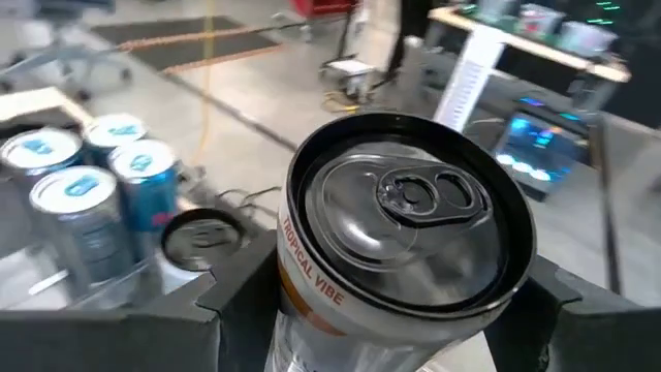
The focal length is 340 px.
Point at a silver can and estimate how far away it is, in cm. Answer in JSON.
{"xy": [74, 196], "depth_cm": 24.7}
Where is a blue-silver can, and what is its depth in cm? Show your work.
Pixel: (116, 129)
Opposite edges: (89, 153), (132, 116)
Size in the image = √((132 − 89)² + (153 − 116)²) = 57 px
True size ≈ 5.6 cm
Distance from the camera = focal length × true size ÷ size in the image = 340 × 5.6 ÷ 57 = 33.4 cm
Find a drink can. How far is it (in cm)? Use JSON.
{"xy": [407, 227], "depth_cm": 6.7}
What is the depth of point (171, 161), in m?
0.298
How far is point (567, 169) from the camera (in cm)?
213.9
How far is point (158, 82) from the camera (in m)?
2.451
